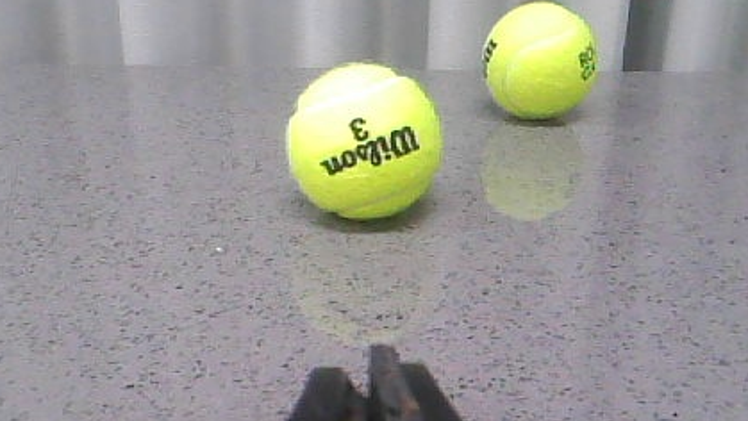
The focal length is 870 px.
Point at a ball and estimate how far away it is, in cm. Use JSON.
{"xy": [538, 54], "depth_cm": 48.9}
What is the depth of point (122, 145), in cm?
49.7
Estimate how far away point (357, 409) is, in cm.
10.9
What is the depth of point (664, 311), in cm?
31.7
